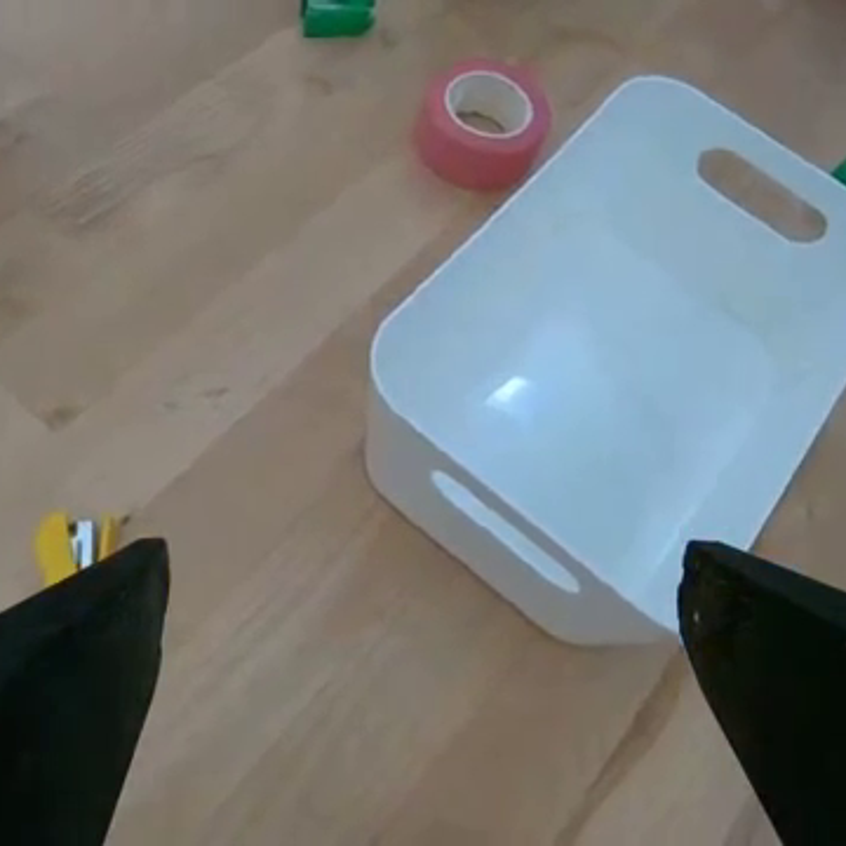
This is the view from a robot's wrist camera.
The red tape roll is approximately 6 cm in width.
The straight-line distance between the red tape roll located at [478, 156] and the white tray located at [619, 356] is 11 cm.
